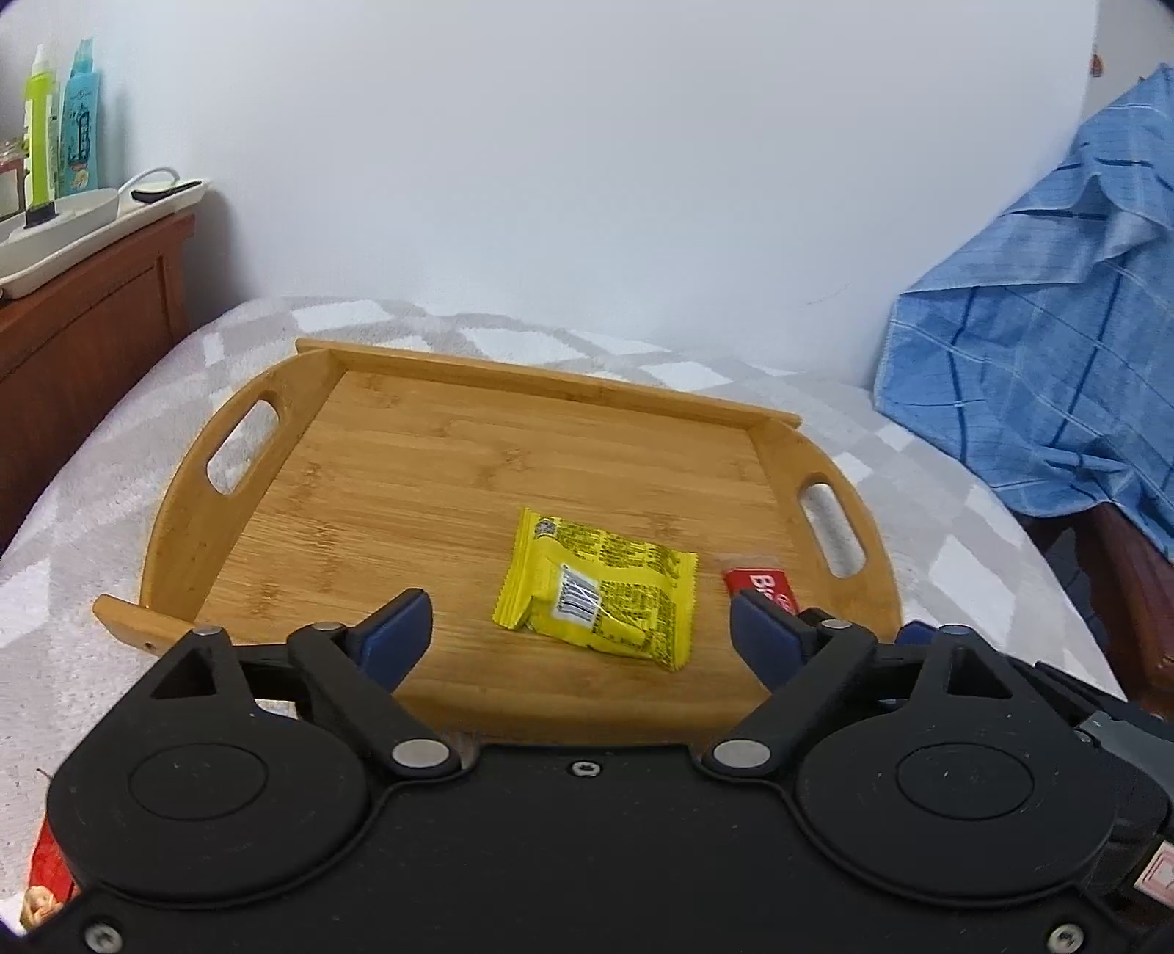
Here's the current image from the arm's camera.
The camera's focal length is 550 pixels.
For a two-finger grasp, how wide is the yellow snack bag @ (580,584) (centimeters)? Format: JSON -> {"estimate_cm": 8.4}
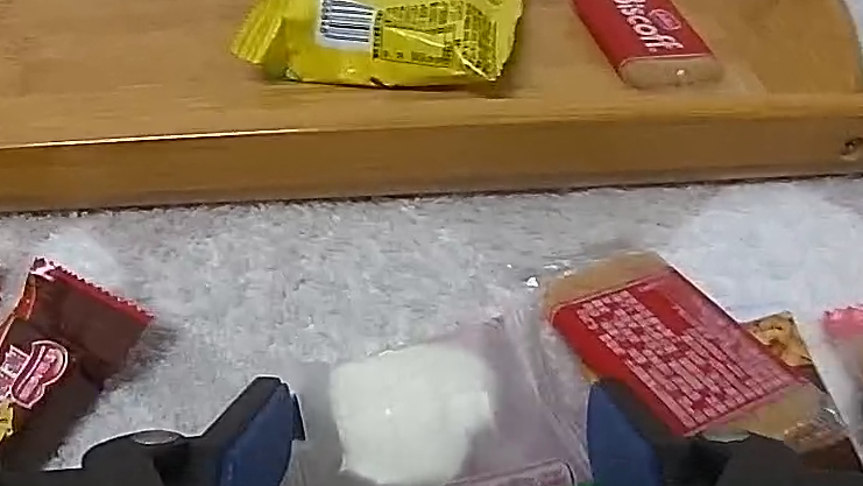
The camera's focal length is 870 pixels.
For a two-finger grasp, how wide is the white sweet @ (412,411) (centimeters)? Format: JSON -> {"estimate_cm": 3.5}
